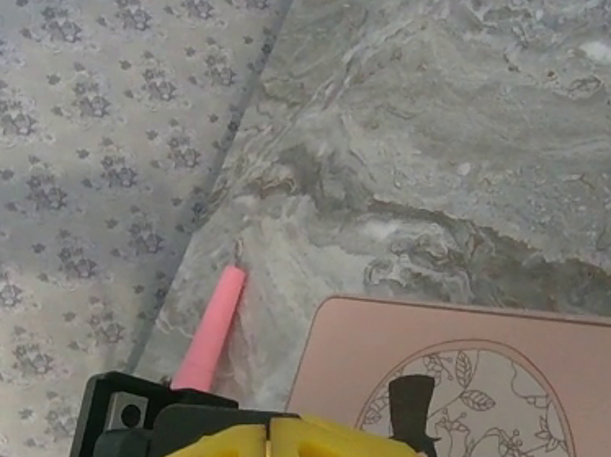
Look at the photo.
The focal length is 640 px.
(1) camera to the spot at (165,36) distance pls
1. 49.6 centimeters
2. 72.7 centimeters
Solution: 2
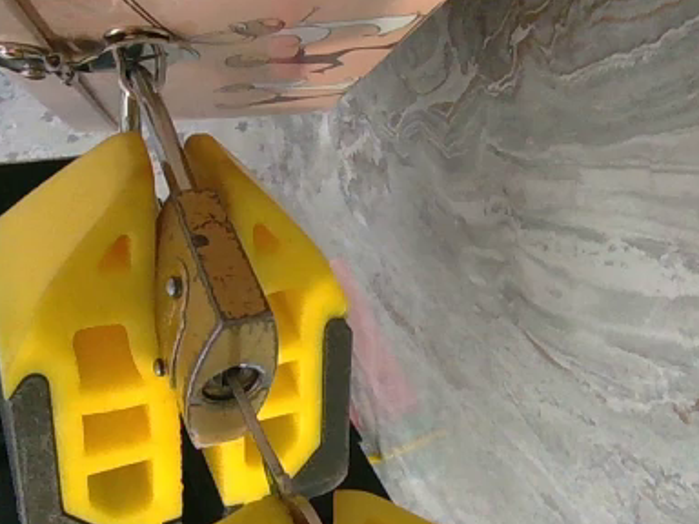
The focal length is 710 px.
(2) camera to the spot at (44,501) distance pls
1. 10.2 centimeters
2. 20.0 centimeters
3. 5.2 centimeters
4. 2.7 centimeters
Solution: 1
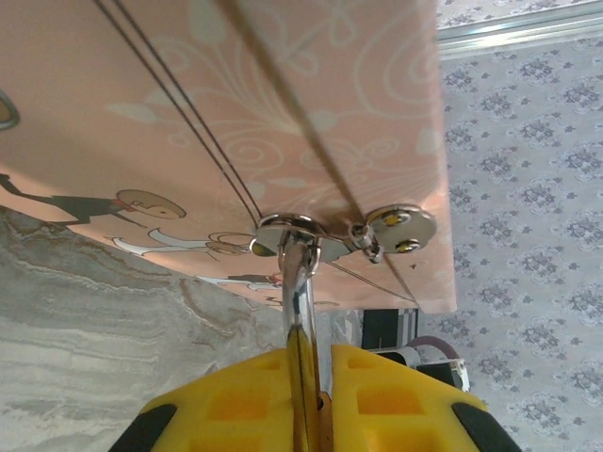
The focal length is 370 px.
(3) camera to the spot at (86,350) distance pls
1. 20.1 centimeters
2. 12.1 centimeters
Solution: 2
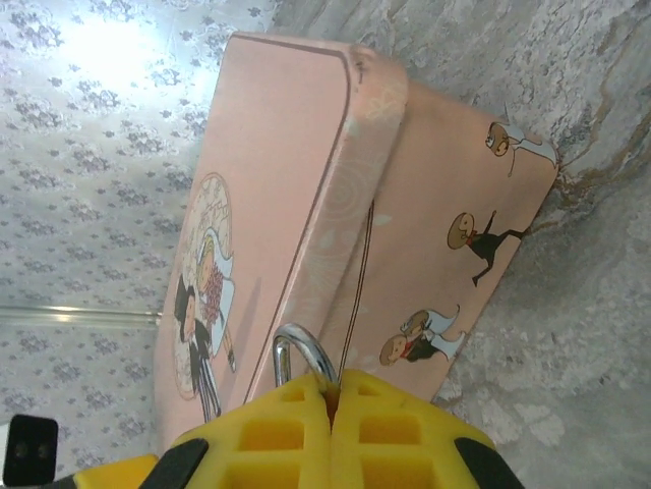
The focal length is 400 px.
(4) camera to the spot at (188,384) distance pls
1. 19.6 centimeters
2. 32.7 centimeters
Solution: 1
